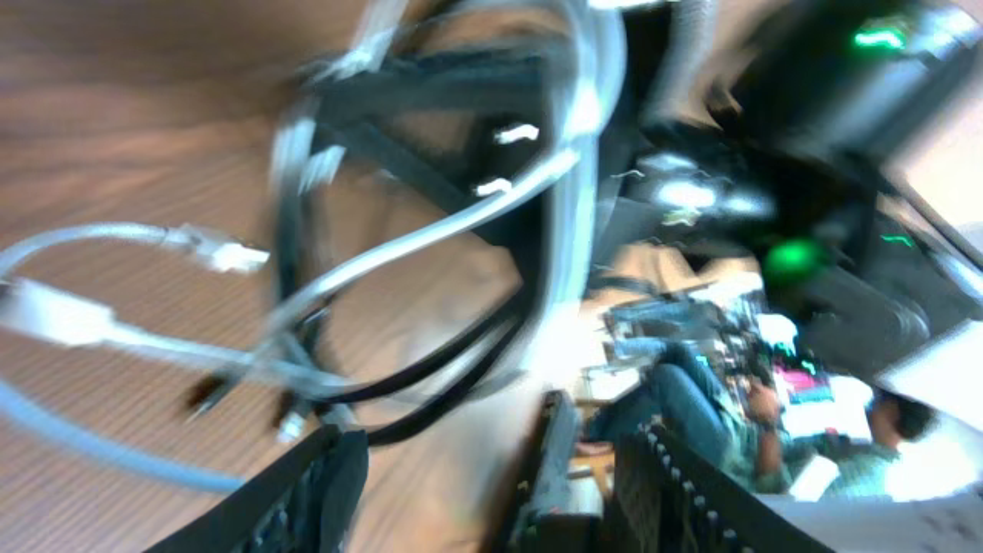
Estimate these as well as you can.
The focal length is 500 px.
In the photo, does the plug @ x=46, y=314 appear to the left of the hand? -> Yes.
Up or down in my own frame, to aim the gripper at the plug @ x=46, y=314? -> Down.
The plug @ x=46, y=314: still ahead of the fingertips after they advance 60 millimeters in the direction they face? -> Yes.
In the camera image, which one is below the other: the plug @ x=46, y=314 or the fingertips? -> The fingertips.
